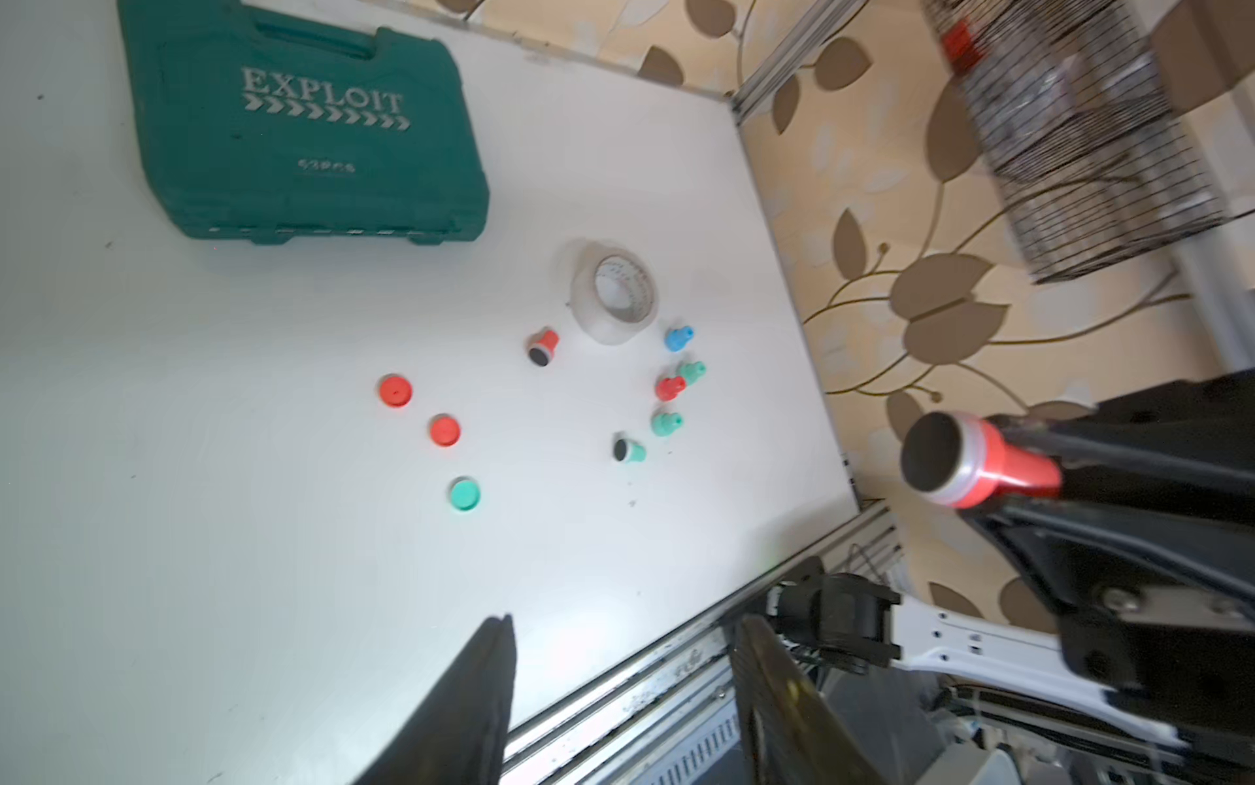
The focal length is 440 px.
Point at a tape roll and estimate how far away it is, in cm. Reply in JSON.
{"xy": [612, 271], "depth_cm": 52.6}
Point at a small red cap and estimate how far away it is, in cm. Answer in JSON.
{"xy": [394, 388], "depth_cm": 39.4}
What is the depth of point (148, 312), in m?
0.32
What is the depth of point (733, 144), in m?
0.77
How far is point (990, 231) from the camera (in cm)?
58.4
